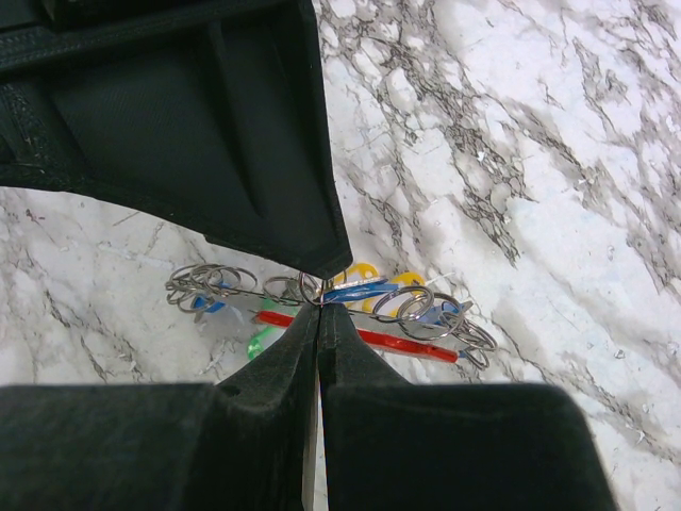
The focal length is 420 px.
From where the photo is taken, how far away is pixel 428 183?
0.326 meters

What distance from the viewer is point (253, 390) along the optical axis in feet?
0.240

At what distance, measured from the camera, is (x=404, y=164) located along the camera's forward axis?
327 millimetres

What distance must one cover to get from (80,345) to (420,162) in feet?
0.907

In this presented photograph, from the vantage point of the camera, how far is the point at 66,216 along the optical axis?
293 millimetres

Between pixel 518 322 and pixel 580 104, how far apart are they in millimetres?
198

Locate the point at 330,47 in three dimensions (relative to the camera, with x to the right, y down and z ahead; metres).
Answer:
(-0.010, -0.173, 0.342)

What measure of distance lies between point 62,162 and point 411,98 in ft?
0.998

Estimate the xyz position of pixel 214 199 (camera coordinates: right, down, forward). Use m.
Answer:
(-0.032, -0.015, 0.106)

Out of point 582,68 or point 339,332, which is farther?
point 582,68

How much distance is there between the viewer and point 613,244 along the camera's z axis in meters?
0.332

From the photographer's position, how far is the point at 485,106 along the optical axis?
0.346 m

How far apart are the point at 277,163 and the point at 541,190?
11.22 inches

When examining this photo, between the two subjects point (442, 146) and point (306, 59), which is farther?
point (442, 146)

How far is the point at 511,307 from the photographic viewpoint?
0.312 meters

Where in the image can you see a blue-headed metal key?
(356, 290)

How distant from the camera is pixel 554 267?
0.322 meters
